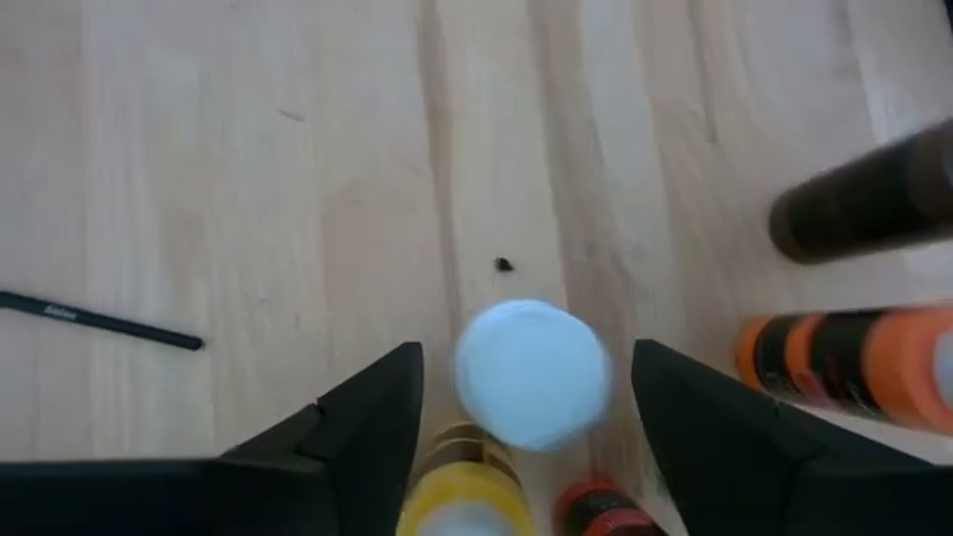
> in the photo, which way should the gripper shift sideways to get out of the way of the red-banded bottle near (605,511)?
Left
> If the robot picked up the orange bottle near (849,358), which way would it have to carry it in the image to reach the yellow bottle near (463,477), down or up?
Down
> To get to the red-banded bottle near (605,511), does the orange bottle near (849,358) need to travel up or down in the frame?
Down
> In this photo, is the orange bottle near (849,358) on the right or the left side of the gripper?
Right
> In image coordinates, is the yellow bottle near (463,477) located right or left of the orange bottle near (849,358)?
Left
